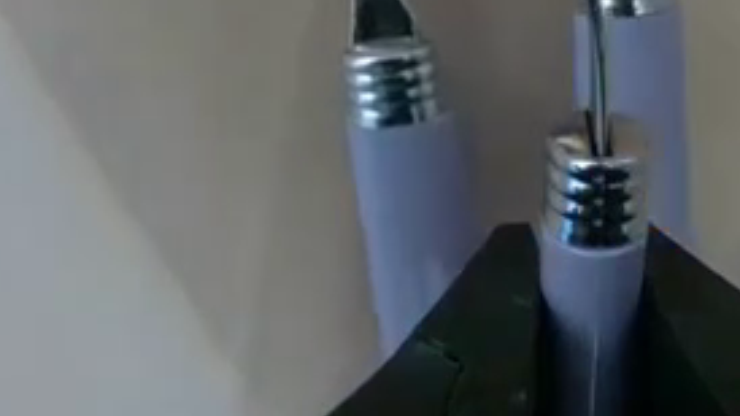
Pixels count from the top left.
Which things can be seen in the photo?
Three lavender handles with silver collars, a dark angular object and a beige surface are in view.
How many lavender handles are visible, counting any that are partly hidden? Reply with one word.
Three
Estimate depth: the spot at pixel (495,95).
About 11.4 centimetres
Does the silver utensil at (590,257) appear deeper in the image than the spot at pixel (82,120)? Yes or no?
No
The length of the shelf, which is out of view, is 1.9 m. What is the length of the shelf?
The shelf is 1.9 m long.
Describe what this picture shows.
A blurry close-up shows pale lavender handles with shiny ridged metal collars against a beige surface, with a dark angular object at the bottom.
